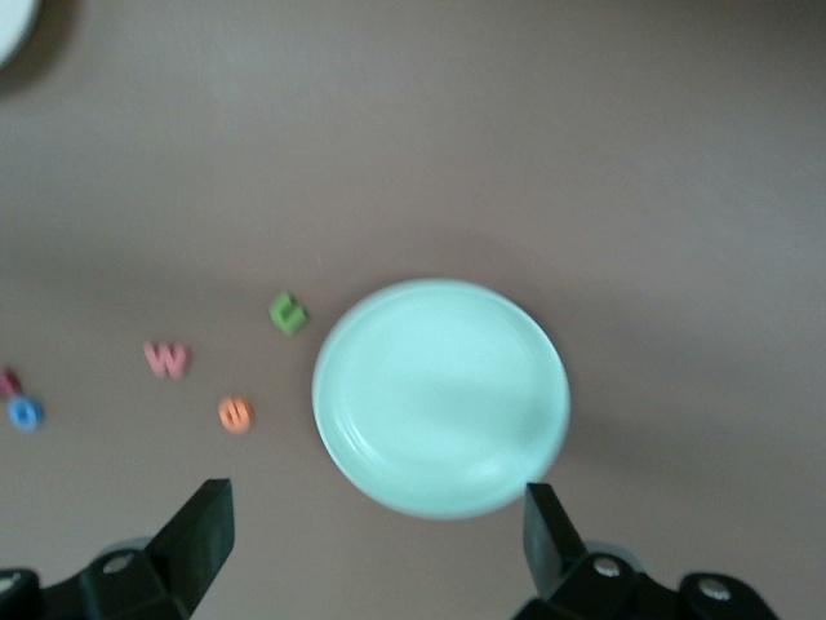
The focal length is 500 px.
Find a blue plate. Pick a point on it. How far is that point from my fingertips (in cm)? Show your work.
Where the fingertips would meet: pixel (383, 494), depth ~ 16.4 cm
Blue plate: pixel (440, 384), depth ~ 40.8 cm
Forward = object depth - fingertip depth = 40.8 - 16.4 = 24.4 cm
Right of the fingertips ~ 3.1 cm
Down from the fingertips ~ -0.1 cm
Straight-line distance = sqrt(forward**2 + right**2 + down**2) = sqrt(24.4**2 + 3.1**2 + (-0.1)**2) = 24.6 cm
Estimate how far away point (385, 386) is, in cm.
41.2
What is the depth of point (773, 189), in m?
0.36
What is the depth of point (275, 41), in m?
0.36
